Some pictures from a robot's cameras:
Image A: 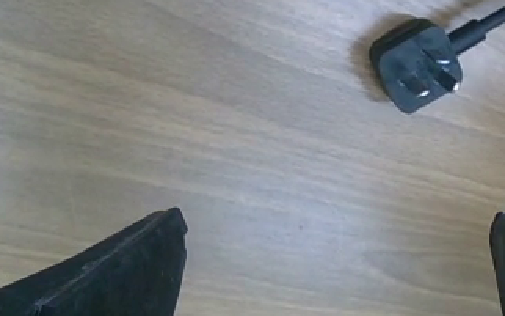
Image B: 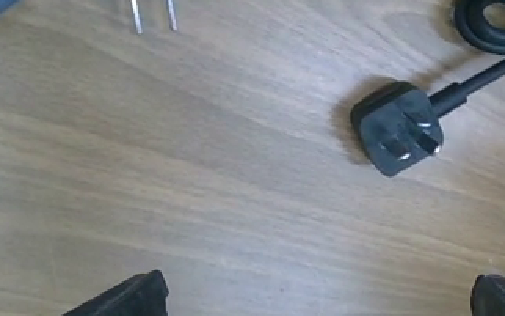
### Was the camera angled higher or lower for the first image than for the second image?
lower

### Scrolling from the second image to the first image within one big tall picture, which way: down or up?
down

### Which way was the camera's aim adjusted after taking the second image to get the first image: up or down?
down

